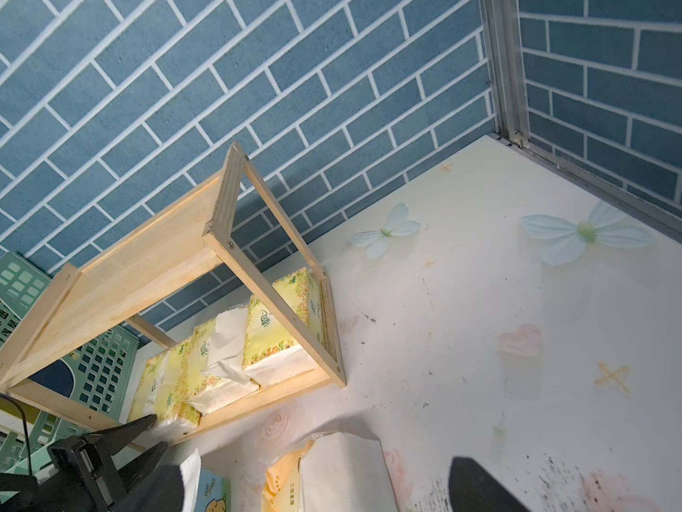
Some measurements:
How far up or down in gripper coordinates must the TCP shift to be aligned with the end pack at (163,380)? 21.8 cm down
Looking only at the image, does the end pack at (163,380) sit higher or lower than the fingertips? higher
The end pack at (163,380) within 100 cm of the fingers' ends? yes
